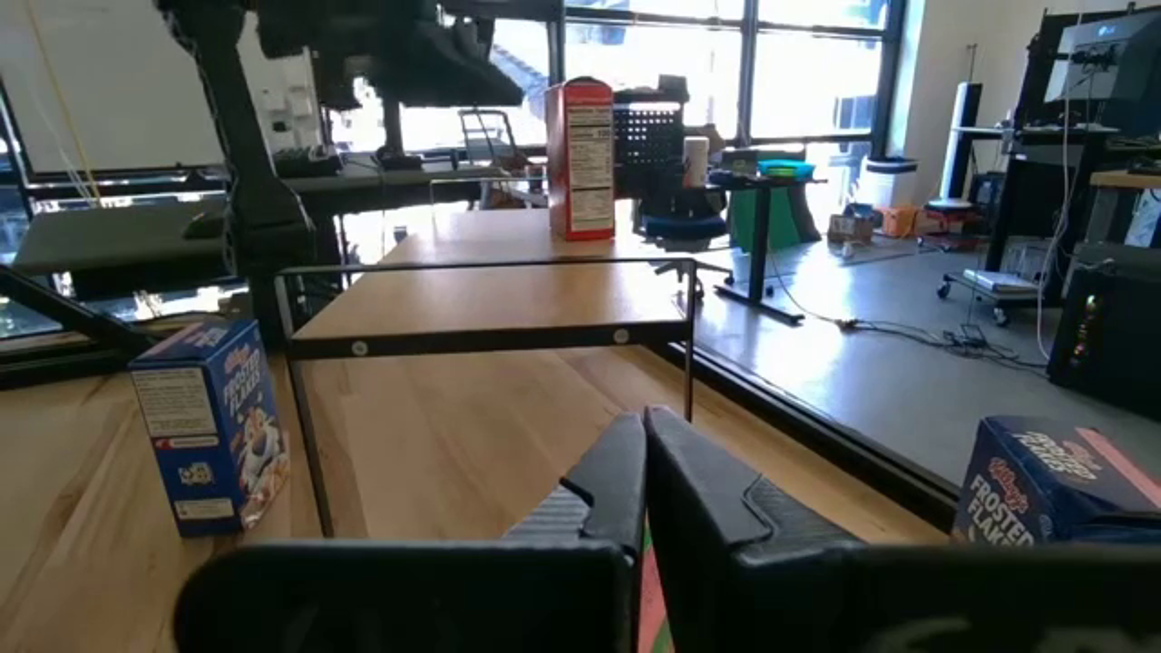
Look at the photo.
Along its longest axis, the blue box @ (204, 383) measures 130 millimeters.
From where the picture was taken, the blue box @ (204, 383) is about 333 millimeters away.
